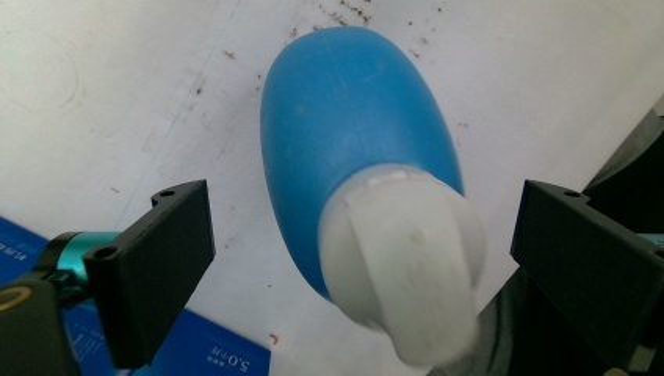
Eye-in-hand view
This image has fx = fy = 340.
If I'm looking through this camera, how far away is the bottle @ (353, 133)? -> Roughly 7.6cm.
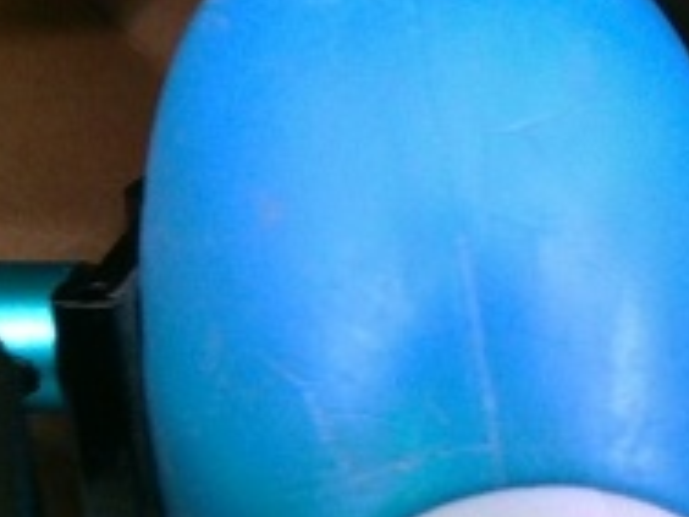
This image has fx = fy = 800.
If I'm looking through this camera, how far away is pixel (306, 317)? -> Roughly 7.1cm.
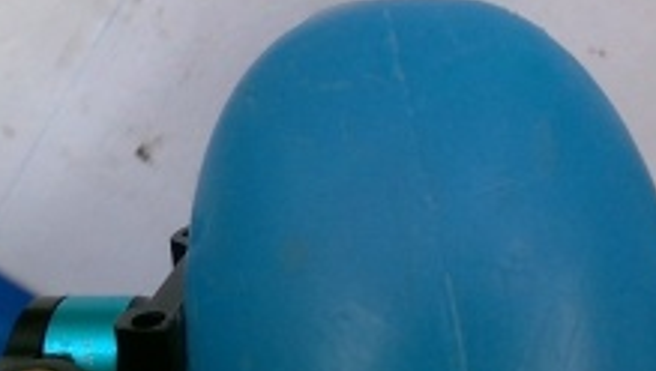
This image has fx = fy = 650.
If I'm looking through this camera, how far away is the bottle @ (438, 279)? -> Roughly 7.0cm.
